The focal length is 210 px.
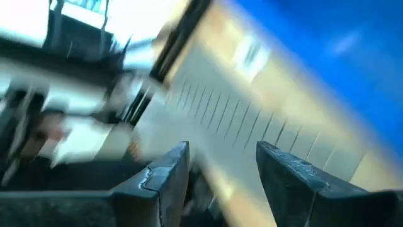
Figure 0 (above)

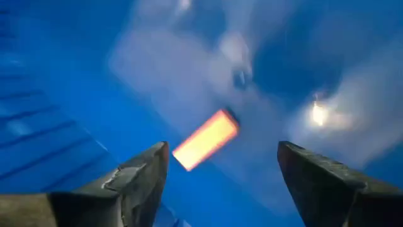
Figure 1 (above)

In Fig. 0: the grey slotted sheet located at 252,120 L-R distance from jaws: right: 9.8 centimeters
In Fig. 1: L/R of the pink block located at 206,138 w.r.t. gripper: left
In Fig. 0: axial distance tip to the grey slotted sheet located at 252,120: 34.4 centimeters
